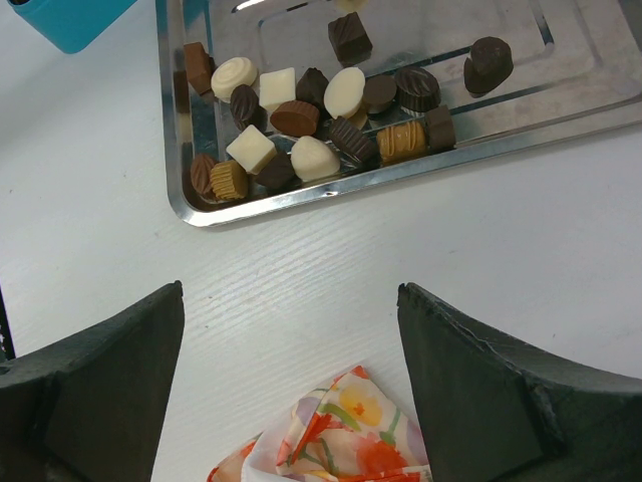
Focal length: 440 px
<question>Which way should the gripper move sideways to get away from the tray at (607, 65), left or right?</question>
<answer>left</answer>
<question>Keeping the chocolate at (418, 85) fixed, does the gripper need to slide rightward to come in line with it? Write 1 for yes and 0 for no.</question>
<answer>1</answer>
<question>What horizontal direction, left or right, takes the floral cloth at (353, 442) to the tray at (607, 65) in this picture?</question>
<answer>right</answer>
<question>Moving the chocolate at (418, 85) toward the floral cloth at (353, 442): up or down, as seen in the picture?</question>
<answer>down</answer>
